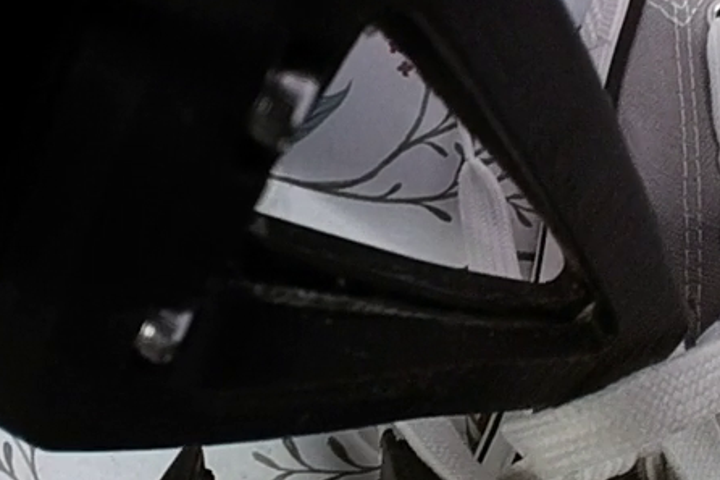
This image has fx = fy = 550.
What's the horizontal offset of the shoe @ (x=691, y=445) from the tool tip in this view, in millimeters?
Best guess: 57 mm right.
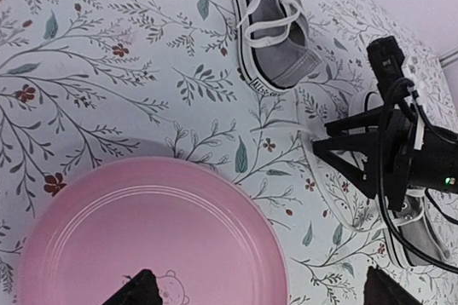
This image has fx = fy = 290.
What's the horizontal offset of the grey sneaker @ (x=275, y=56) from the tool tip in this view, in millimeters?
Best guess: 13 mm right.
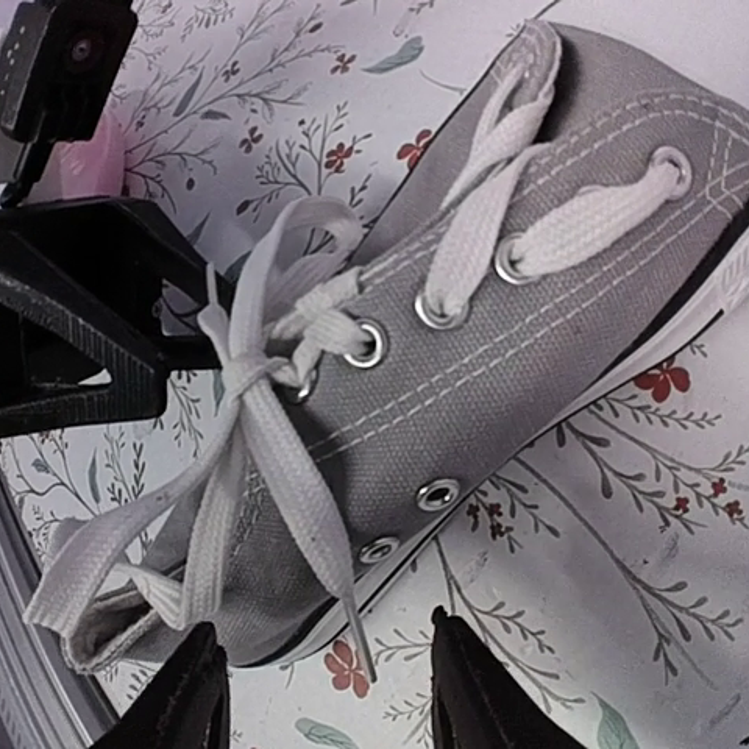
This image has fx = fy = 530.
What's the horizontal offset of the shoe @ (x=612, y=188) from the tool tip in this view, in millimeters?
Best guess: 47 mm right.
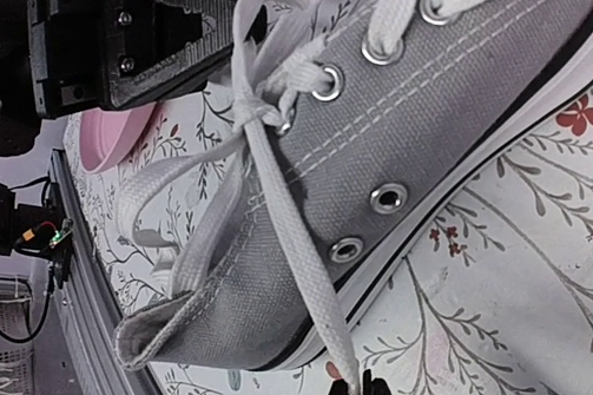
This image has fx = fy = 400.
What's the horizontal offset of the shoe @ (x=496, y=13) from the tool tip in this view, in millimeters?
Best guess: 29 mm right.
